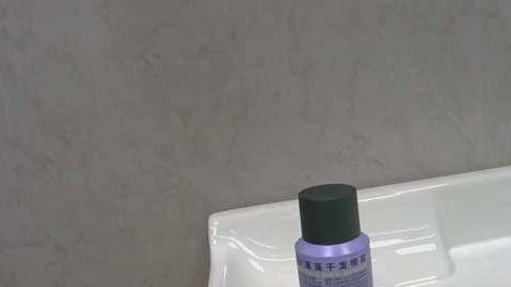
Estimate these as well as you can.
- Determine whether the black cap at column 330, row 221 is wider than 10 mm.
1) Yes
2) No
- 1) Yes
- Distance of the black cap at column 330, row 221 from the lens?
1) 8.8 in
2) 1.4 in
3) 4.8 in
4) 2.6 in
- 1) 8.8 in
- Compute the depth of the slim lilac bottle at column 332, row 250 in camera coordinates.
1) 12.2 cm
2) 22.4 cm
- 2) 22.4 cm
